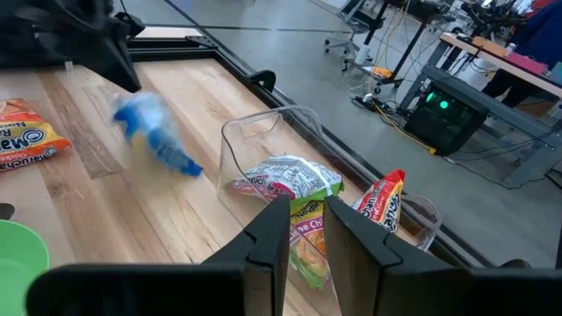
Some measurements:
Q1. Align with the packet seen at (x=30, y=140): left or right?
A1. left

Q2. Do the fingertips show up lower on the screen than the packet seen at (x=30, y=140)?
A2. yes

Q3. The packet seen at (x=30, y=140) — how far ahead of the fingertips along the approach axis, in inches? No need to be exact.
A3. 9

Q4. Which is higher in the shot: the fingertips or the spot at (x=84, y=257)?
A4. the fingertips

